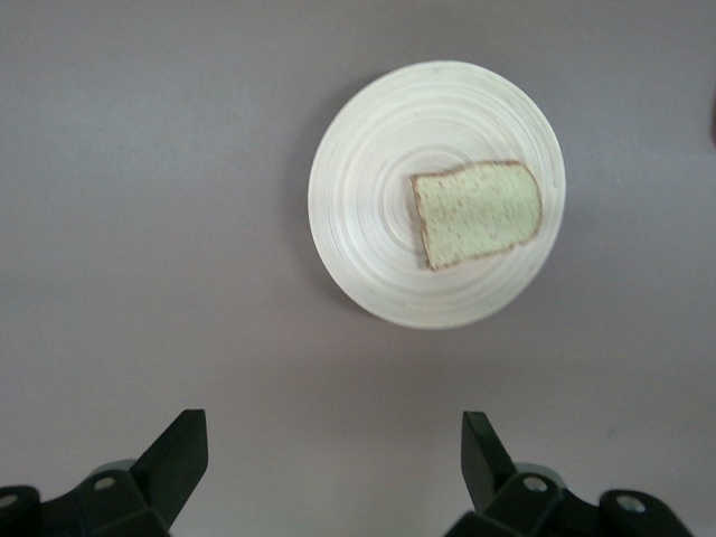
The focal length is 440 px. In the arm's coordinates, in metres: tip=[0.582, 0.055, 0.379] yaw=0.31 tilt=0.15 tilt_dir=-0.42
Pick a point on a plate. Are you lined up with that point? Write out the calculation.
Plate: pixel (431, 116)
Going straight down, the gripper lands at: (317, 265)
Error right in the image ≈ 0.135 m
Error up in the image ≈ 0.172 m
Image right, in the arm's axes = (cos(yaw), sin(yaw)) = (cos(0.31), sin(0.31)) = (0.952, 0.305)
Image up, in the arm's axes = (-sin(yaw), cos(yaw)) = (-0.305, 0.952)
Move = error right × image right + error up × image up = 0.135 × (0.952, 0.305) + 0.172 × (-0.305, 0.952) = (0.076, 0.205) m
Goal = tip + move = (0.582, 0.055) + (0.076, 0.205) = (0.658, 0.260) m
Distance to move = √(0.076² + 0.205²) = 0.219 m
Lined up (within 0.02 m)? 0.219 ≥ 0.02, so no
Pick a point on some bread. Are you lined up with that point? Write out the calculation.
Bread: pixel (478, 207)
Going straight down, the gripper lands at: (317, 265)
Error right in the image ≈ 0.190 m
Error up in the image ≈ 0.069 m
Image right, in the arm's axes = (cos(yaw), sin(yaw)) = (cos(0.31), sin(0.31)) = (0.952, 0.305)
Image up, in the arm's axes = (-sin(yaw), cos(yaw)) = (-0.305, 0.952)
Move = error right × image right + error up × image up = 0.190 × (0.952, 0.305) + 0.069 × (-0.305, 0.952) = (0.160, 0.124) m
Goal = tip + move = (0.582, 0.055) + (0.160, 0.124) = (0.742, 0.179) m
Distance to move = √(0.160² + 0.124²) = 0.202 m
Lined up (within 0.02 m)? 0.202 ≥ 0.02, so no
